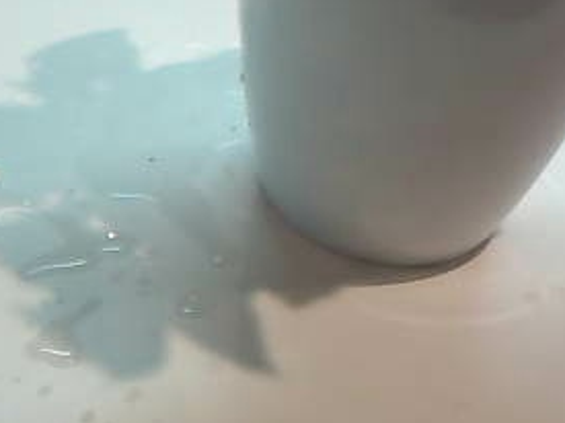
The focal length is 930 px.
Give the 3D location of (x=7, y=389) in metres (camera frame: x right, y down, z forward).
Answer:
(-0.076, 0.049, 0.257)

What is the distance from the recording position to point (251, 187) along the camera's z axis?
0.34 metres

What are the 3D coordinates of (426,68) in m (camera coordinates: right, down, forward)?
(0.037, -0.037, 0.244)

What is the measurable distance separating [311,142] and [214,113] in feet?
0.33

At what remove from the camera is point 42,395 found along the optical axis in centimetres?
25.8

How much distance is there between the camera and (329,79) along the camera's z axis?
0.852 feet

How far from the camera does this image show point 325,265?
0.31 m

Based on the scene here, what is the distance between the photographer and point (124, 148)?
34.9 cm

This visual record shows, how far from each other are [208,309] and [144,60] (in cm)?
15.0

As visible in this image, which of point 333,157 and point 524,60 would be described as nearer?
point 524,60

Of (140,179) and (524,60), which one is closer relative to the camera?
(524,60)

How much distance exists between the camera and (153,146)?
1.156 feet

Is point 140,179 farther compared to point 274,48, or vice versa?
point 140,179

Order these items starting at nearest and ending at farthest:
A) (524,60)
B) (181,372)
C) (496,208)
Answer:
(524,60), (181,372), (496,208)

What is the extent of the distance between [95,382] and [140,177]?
3.75 inches

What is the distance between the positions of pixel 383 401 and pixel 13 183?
0.489 ft

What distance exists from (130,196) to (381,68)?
0.390 feet

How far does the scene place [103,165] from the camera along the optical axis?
13.40 inches

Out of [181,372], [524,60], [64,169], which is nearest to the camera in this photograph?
[524,60]

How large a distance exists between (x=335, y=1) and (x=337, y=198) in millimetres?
75

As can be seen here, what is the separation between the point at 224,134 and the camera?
0.36 metres

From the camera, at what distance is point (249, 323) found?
0.29 metres

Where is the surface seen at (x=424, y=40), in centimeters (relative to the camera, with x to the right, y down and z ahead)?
(3.6, -4.3, 23.6)
